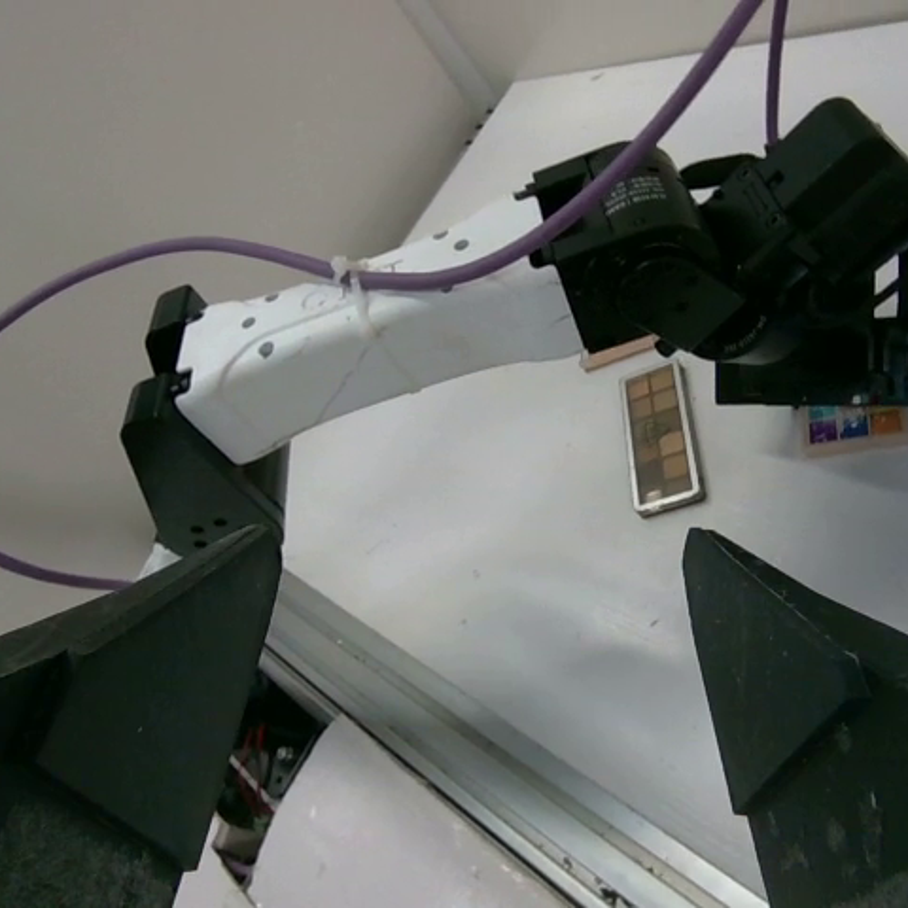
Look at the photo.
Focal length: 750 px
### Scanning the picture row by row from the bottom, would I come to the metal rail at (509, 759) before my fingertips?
yes

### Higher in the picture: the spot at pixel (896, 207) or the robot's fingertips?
the spot at pixel (896, 207)

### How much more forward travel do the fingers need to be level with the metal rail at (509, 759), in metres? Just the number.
0.085

